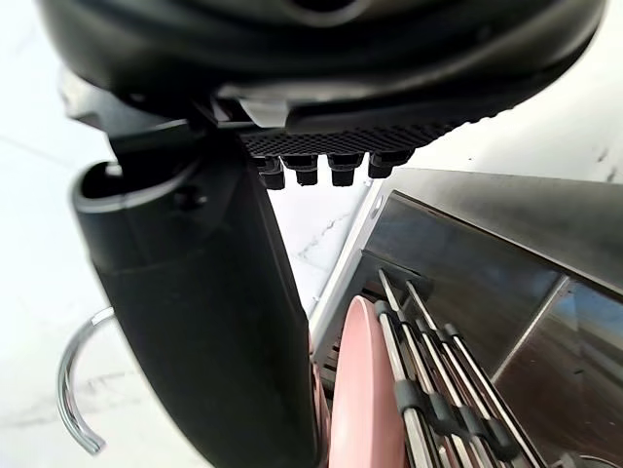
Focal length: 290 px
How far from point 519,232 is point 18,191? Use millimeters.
616
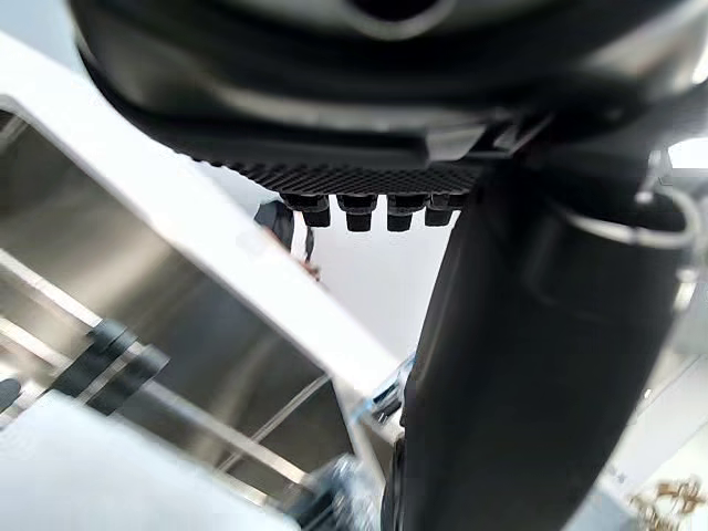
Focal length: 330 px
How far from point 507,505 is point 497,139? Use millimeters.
63
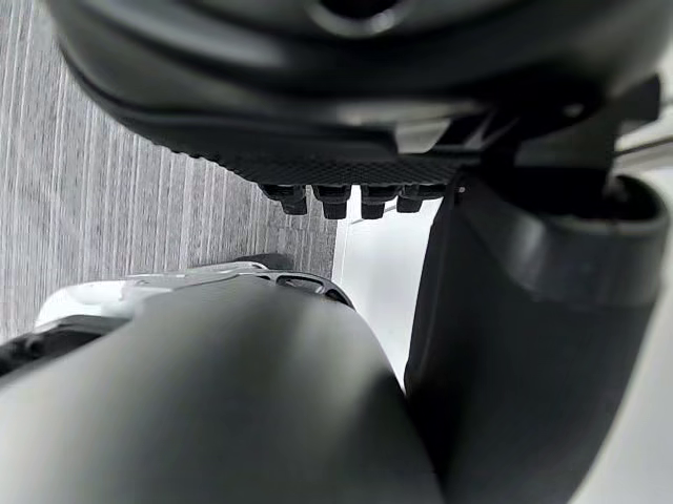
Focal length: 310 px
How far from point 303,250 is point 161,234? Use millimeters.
257
